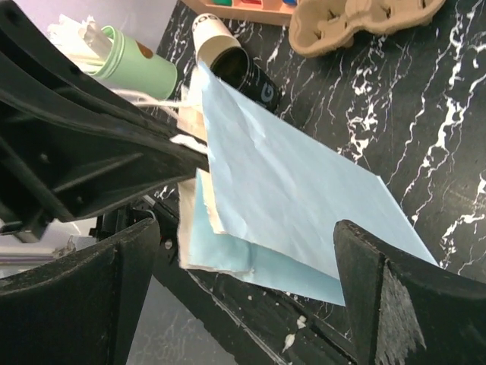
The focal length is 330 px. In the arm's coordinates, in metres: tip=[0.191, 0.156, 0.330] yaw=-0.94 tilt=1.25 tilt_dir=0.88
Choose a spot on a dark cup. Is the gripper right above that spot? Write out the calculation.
Dark cup: pixel (235, 68)
Going straight down, the gripper lands at: (409, 261)
Offset right in the picture: about -0.196 m
Offset up in the picture: about 0.300 m
Picture right, in the arm's axes = (cos(yaw), sin(yaw)) = (cos(-0.94), sin(-0.94)) = (0.590, -0.808)
Picture up, in the arm's axes = (-sin(yaw), cos(yaw)) = (0.808, 0.590)
Move = offset right * picture right + offset up * picture up = -0.196 * (0.590, -0.808) + 0.300 * (0.808, 0.590) = (0.127, 0.335) m
Target = tip + move = (0.191, 0.156) + (0.127, 0.335) = (0.318, 0.491) m
Distance to move = sqrt(0.127^2 + 0.335^2) = 0.358 m
Lined up (within 0.02 m)? 0.358 >= 0.02, so no
